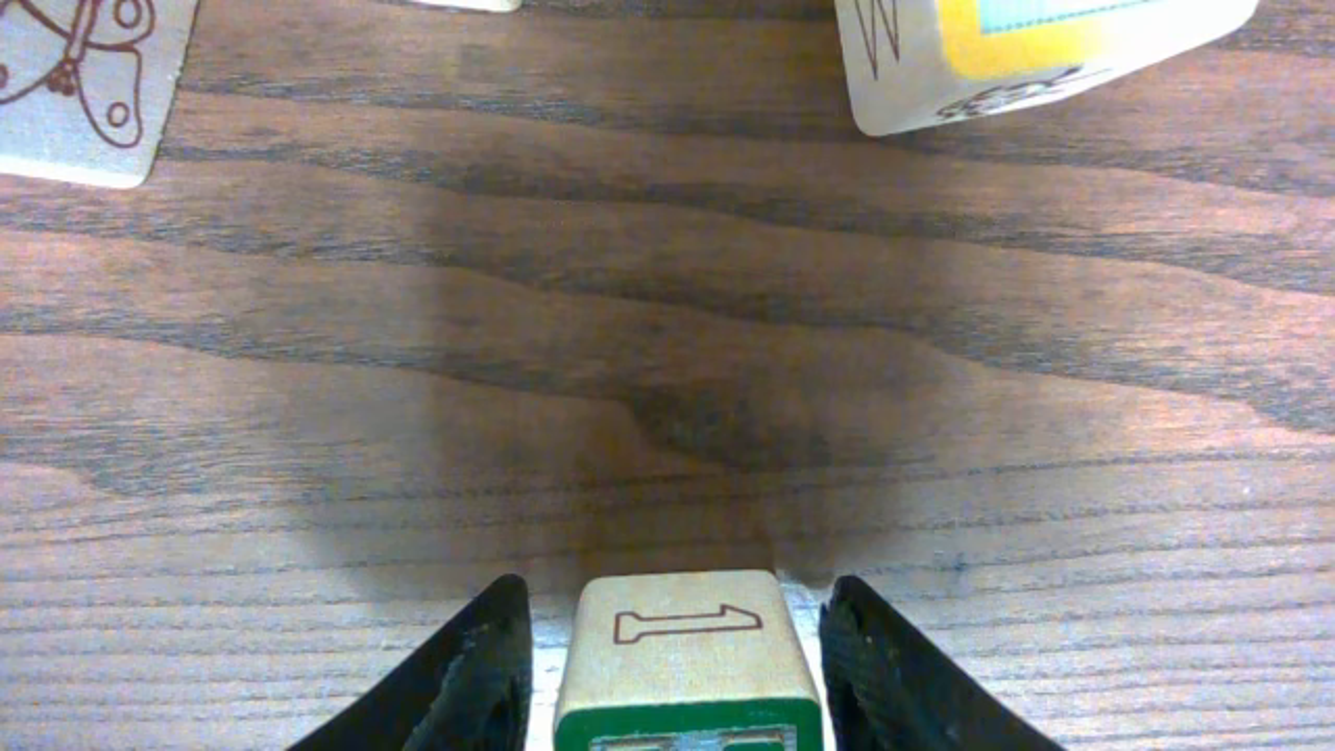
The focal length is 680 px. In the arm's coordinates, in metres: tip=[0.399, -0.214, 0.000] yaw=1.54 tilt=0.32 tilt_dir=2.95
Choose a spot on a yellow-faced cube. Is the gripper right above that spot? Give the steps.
Yellow-faced cube: at (689, 676)
Going straight down, the gripper lands at: (665, 615)
Gap right in the picture ≈ 0.002 m
Gap up in the picture ≈ 0.004 m
Picture right, in the arm's axes = (cos(yaw), sin(yaw)) = (cos(1.54), sin(1.54)) = (0.031, 1.000)
Picture up, in the arm's axes = (-sin(yaw), cos(yaw)) = (-1.000, 0.031)
Move = gap right * picture right + gap up * picture up = 0.002 * (0.031, 1.000) + 0.004 * (-1.000, 0.031) = (-0.004, 0.002) m
New position = tip + move = (0.399, -0.214) + (-0.004, 0.002) = (0.395, -0.212) m
Distance to move = sqrt((-0.004)^2 + 0.002^2) = 0.004 m
Lined up (within 0.02 m)? 0.004 < 0.02, so yes
